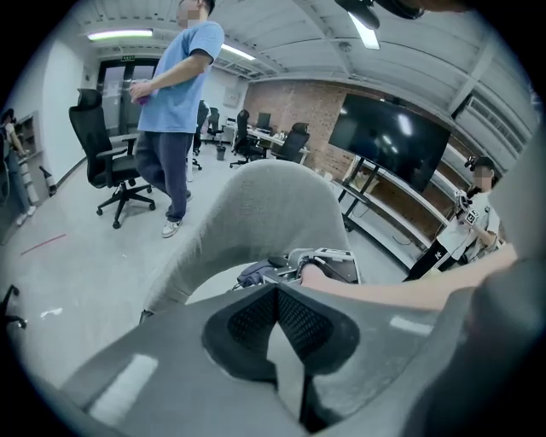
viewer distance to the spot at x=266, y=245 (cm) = 32.3
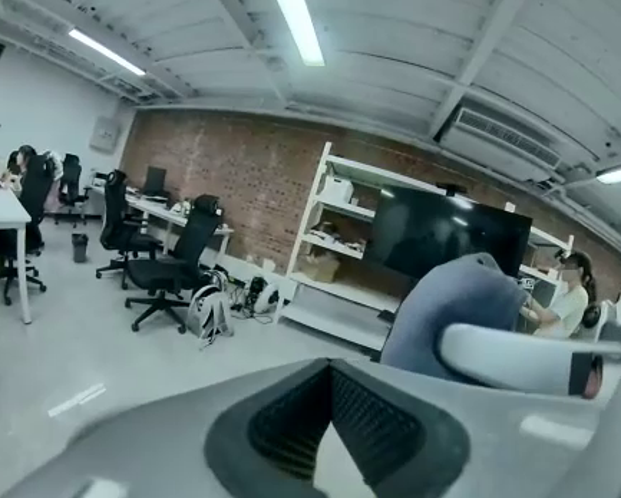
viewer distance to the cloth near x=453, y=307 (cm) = 9.7
